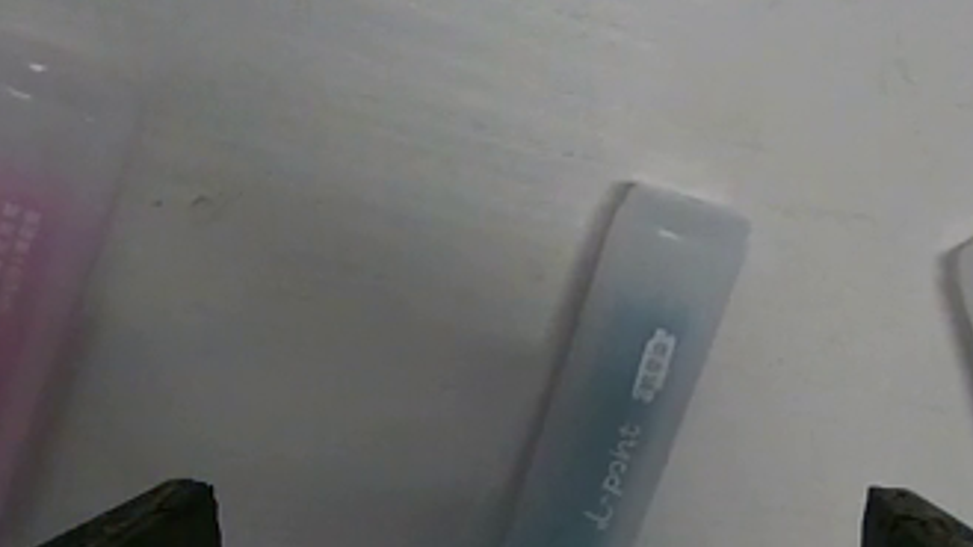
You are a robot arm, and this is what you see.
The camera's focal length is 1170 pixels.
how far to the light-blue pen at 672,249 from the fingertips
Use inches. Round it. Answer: 3
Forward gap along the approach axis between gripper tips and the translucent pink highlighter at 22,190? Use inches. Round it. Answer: 2
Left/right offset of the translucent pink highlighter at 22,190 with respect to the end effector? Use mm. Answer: 75 left
